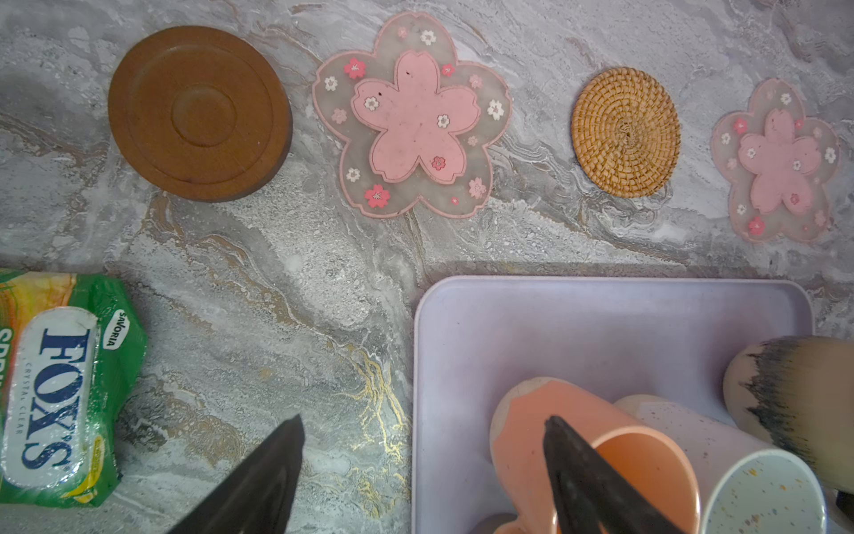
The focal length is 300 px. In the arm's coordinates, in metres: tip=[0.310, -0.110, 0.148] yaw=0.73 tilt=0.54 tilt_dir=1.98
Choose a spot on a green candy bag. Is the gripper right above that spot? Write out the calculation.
Green candy bag: pixel (72, 336)
Where the gripper would land: (390, 340)
Offset right in the image ≈ -0.190 m
Offset up in the image ≈ 0.013 m
Image right, in the arm's axes = (cos(yaw), sin(yaw)) = (cos(0.73), sin(0.73)) = (0.745, 0.667)
Image up, in the arm's axes = (-sin(yaw), cos(yaw)) = (-0.667, 0.745)
Move = offset right · image right + offset up · image up = -0.190 · (0.745, 0.667) + 0.013 · (-0.667, 0.745) = (-0.150, -0.117) m
Goal = tip + move = (0.310, -0.110) + (-0.150, -0.117) = (0.160, -0.227) m
Distance to move = √((-0.150)² + (-0.117)²) = 0.190 m
Lined up (within 0.02 m)? 0.190 ≥ 0.02, so no
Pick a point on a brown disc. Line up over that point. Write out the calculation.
Brown disc: pixel (200, 110)
Where the gripper would land: (390, 340)
Offset right in the image ≈ -0.130 m
Offset up in the image ≈ 0.151 m
Image right, in the arm's axes = (cos(yaw), sin(yaw)) = (cos(0.73), sin(0.73)) = (0.745, 0.667)
Image up, in the arm's axes = (-sin(yaw), cos(yaw)) = (-0.667, 0.745)
Move = offset right · image right + offset up · image up = -0.130 · (0.745, 0.667) + 0.151 · (-0.667, 0.745) = (-0.198, 0.026) m
Goal = tip + move = (0.310, -0.110) + (-0.198, 0.026) = (0.112, -0.084) m
Distance to move = √((-0.198)² + 0.026²) = 0.200 m
Lined up to begin with (within 0.02 m)? 0.200 ≥ 0.02, so no
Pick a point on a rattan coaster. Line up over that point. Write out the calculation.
Rattan coaster: pixel (624, 115)
Where the gripper would land: (390, 340)
Offset right in the image ≈ 0.203 m
Offset up in the image ≈ 0.178 m
Image right, in the arm's axes = (cos(yaw), sin(yaw)) = (cos(0.73), sin(0.73)) = (0.745, 0.667)
Image up, in the arm's axes = (-sin(yaw), cos(yaw)) = (-0.667, 0.745)
Move = offset right · image right + offset up · image up = 0.203 · (0.745, 0.667) + 0.178 · (-0.667, 0.745) = (0.033, 0.268) m
Goal = tip + move = (0.310, -0.110) + (0.033, 0.268) = (0.343, 0.158) m
Distance to move = √(0.033² + 0.268²) = 0.270 m
Lined up to begin with (within 0.02 m)? 0.270 ≥ 0.02, so no
